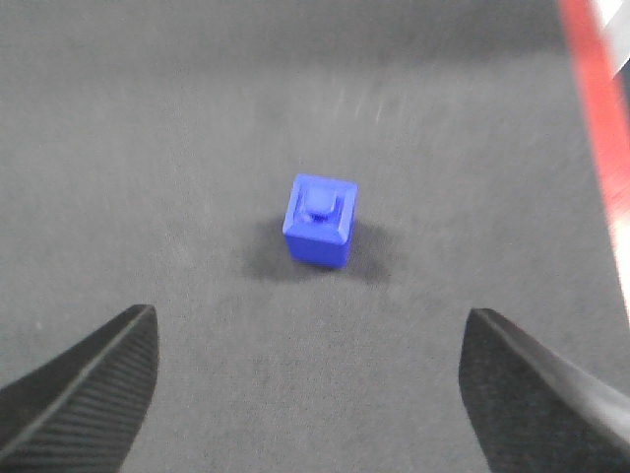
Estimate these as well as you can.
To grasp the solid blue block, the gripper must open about 47 millimetres.
